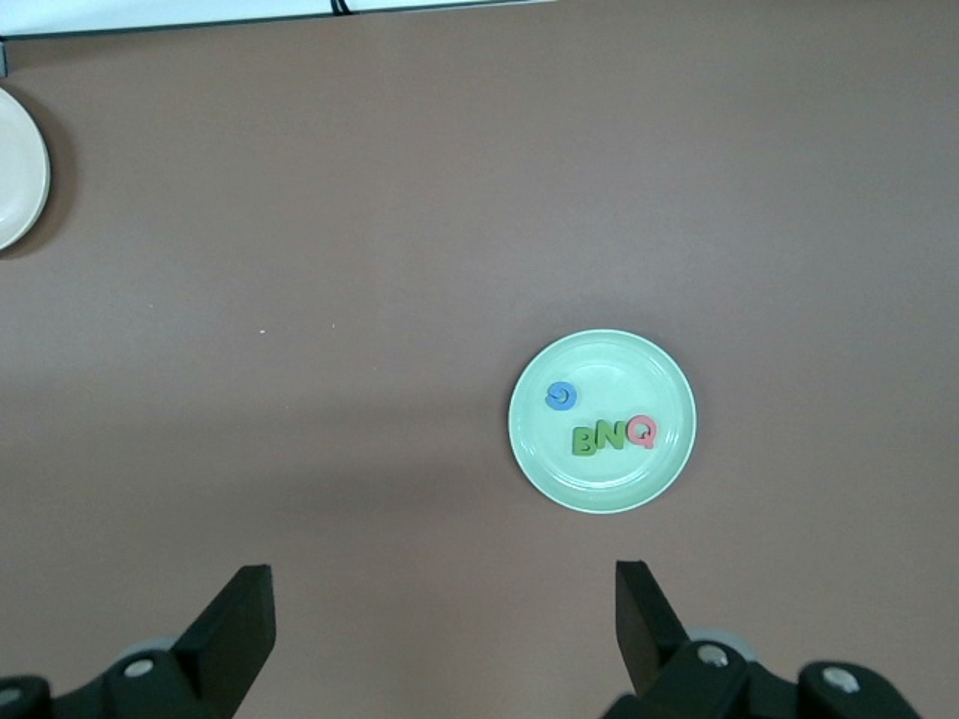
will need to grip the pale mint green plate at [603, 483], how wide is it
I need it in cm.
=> 20 centimeters
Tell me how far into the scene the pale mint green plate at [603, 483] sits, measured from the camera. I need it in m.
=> 0.63 meters
